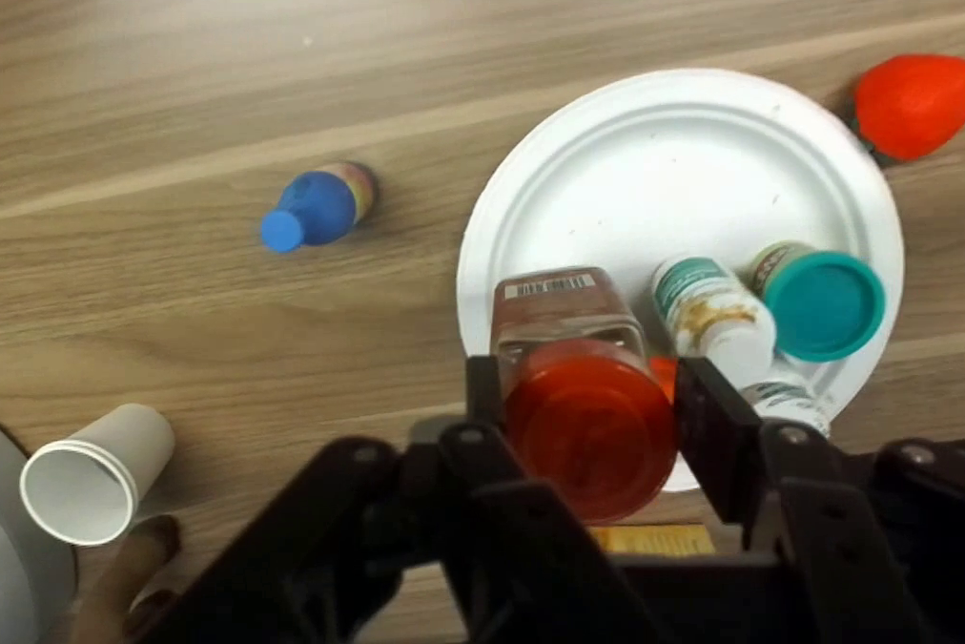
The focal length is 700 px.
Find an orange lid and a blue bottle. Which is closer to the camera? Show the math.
Orange lid: pixel (589, 411), depth ≈ 16.0 cm
Blue bottle: pixel (327, 198), depth ≈ 29.9 cm
Compare the depths: 16.0 < 29.9
Closer: orange lid
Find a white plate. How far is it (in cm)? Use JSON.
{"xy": [691, 160], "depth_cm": 35.1}
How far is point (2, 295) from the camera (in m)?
0.412
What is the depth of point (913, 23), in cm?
32.3
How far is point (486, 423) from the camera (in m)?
0.129
